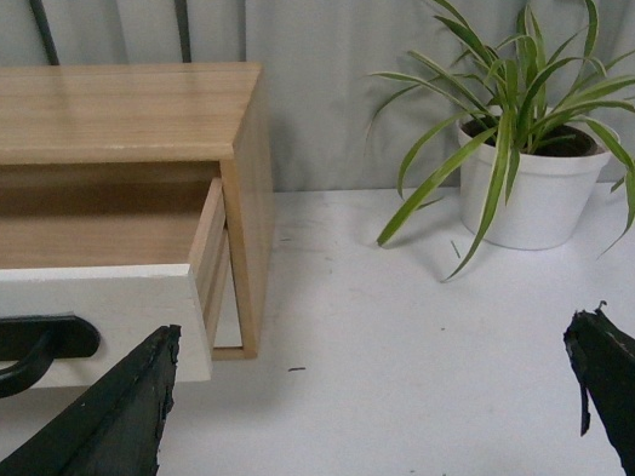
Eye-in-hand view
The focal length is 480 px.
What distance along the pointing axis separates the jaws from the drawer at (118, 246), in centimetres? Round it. 24
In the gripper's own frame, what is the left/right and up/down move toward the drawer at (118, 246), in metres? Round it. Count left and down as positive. [0.16, 0.13]
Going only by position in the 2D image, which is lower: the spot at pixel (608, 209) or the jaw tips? the jaw tips
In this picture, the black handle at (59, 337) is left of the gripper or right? left
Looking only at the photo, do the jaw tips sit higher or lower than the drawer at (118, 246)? lower
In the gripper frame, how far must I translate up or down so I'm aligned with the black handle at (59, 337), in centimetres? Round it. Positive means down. 11
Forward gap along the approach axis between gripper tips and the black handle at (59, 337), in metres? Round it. 0.11
